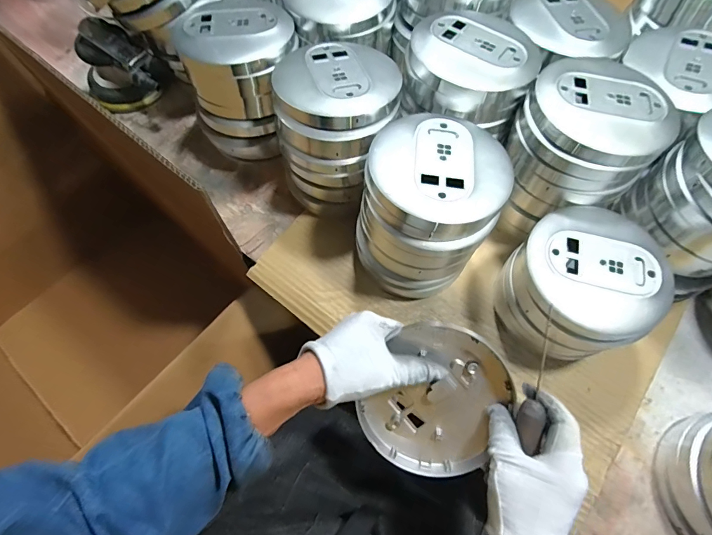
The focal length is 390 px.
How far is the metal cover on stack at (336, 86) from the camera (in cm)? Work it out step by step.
Endpoints: (271, 85), (402, 85)
True size ≈ 14.0 cm
Apparent size = 402 - 271 = 131 px
Distance from the camera = focal length · true size / apparent size = 390 · 14.0 / 131 = 41.7 cm
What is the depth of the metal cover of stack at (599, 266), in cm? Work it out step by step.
Endpoints: (529, 274), (673, 274)
True size ≈ 14.0 cm
Apparent size = 673 - 529 = 144 px
Distance from the camera = focal length · true size / apparent size = 390 · 14.0 / 144 = 37.9 cm
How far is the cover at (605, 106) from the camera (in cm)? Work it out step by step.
Endpoints: (531, 114), (680, 115)
True size ≈ 14.8 cm
Apparent size = √((680 - 531)² + (115 - 114)²) = 149 px
Distance from the camera = focal length · true size / apparent size = 390 · 14.8 / 149 = 38.7 cm
